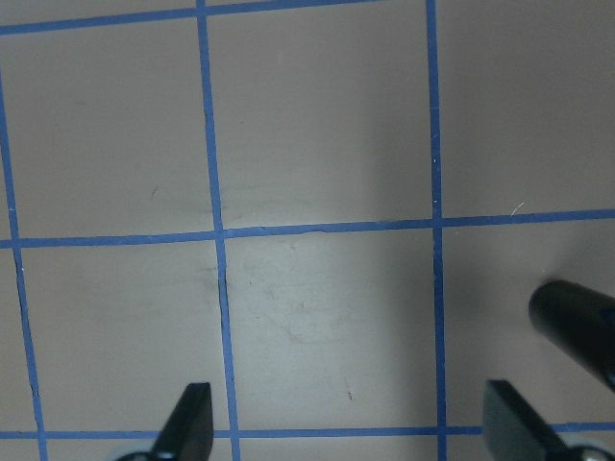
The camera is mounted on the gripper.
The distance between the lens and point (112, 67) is 48cm.
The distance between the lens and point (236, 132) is 48cm.
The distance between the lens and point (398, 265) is 49cm.
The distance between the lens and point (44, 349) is 53cm.
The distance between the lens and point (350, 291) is 50cm.
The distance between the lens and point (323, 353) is 51cm.
